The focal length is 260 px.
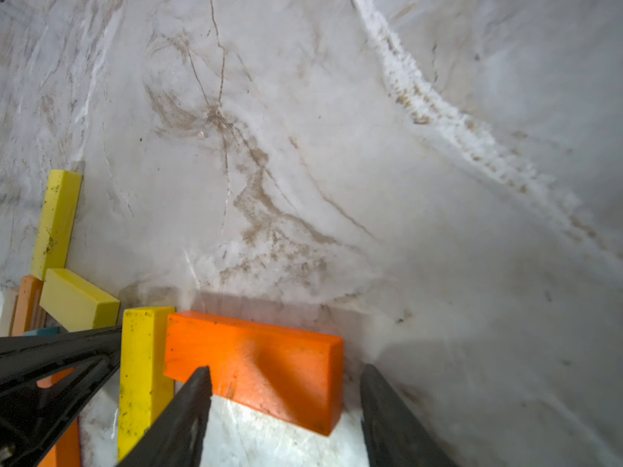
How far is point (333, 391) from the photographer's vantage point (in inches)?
3.70

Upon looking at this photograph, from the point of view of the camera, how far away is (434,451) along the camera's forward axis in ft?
0.209

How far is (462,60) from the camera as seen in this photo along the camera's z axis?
0.100 metres

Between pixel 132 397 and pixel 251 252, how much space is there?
9.9 cm

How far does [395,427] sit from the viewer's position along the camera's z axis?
0.231 ft

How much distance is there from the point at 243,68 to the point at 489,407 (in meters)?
0.176

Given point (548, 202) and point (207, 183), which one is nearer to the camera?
point (548, 202)

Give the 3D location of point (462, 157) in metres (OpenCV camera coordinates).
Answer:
(0.052, -0.025, 0.096)

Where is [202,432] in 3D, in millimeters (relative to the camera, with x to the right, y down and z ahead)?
(-36, 62, 84)

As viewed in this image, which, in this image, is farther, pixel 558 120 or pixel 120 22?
pixel 120 22

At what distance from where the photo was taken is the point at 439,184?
0.098 m

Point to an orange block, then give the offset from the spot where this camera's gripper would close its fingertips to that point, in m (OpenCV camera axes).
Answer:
[253,364], offset (-0.015, -0.001, 0.009)

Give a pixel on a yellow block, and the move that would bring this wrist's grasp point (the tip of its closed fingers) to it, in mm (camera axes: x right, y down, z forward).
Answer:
(143, 372), offset (-80, 18, 35)

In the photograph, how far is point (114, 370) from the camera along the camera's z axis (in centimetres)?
14.7

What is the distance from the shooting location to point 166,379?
13.3cm

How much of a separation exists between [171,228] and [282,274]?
3.31 inches

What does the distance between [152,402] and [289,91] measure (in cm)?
16.3

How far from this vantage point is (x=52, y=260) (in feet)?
0.657

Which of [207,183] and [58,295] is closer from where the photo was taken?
[207,183]
